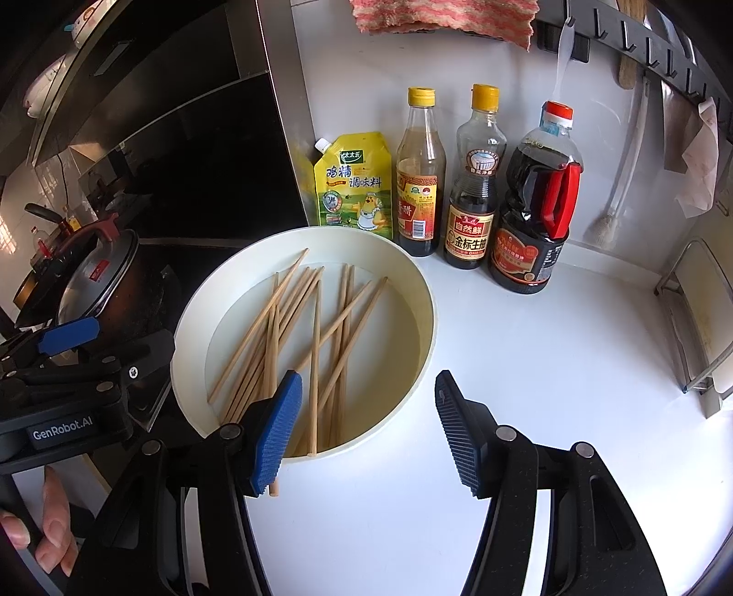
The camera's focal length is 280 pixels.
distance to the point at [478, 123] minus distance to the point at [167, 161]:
-12.3 centimetres
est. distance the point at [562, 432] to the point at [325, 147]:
49.8 centimetres
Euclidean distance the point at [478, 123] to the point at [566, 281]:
28.3 centimetres
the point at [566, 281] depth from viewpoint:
37.1 centimetres
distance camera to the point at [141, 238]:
60.5 centimetres
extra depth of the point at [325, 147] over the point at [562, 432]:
13.7 centimetres
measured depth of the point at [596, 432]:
22.7 centimetres
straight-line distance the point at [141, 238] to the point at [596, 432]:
106.7 centimetres
